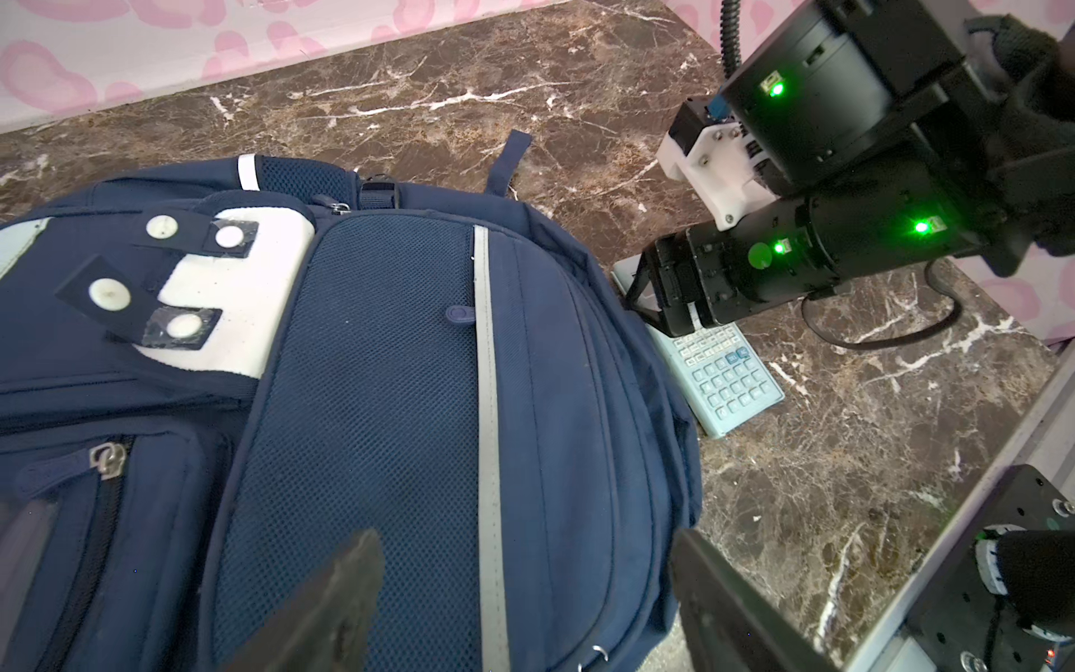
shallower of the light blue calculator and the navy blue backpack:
The navy blue backpack.
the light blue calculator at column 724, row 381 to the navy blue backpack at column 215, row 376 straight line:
34.2 cm.
